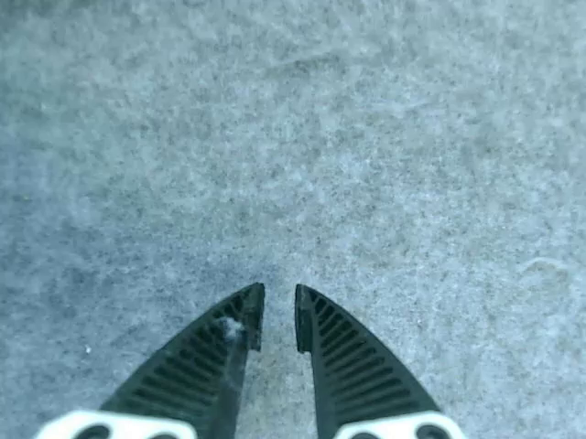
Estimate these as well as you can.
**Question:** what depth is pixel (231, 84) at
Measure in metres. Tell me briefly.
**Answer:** Pixel (231, 84) has a depth from the camera of 0.164 m.

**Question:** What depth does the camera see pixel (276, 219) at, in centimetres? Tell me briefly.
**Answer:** From the viewpoint of this photo, pixel (276, 219) is 15.6 cm away.

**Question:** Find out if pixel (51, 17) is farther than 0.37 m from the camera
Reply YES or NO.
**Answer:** NO

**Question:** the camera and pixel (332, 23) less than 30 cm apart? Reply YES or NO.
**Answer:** YES

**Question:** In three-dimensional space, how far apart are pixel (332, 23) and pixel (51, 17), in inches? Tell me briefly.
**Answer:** Pixel (332, 23) and pixel (51, 17) are 4.3 in apart.

